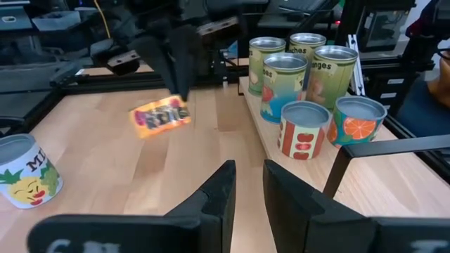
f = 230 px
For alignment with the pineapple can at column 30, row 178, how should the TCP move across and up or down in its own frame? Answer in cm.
26.9 left / 10.6 down

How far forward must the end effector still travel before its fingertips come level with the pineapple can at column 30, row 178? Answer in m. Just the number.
0.158

